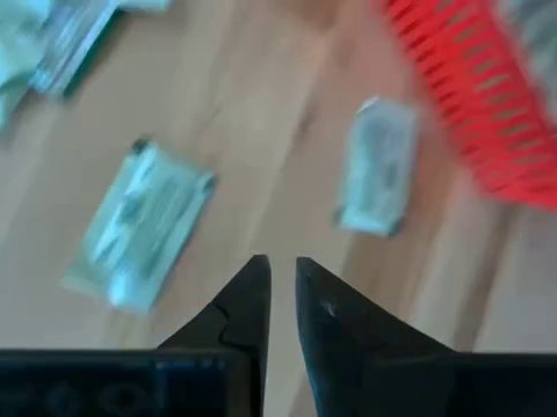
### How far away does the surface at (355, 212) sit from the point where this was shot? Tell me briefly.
The depth of the surface at (355, 212) is 0.178 m.

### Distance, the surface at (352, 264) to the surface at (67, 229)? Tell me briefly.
The straight-line distance between the surface at (352, 264) and the surface at (67, 229) is 0.123 m.

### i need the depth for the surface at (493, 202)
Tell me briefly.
The surface at (493, 202) appears at a camera distance of 0.204 m.

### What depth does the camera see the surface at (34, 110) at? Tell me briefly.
Seen from the camera, the surface at (34, 110) lies at a depth of 0.135 m.

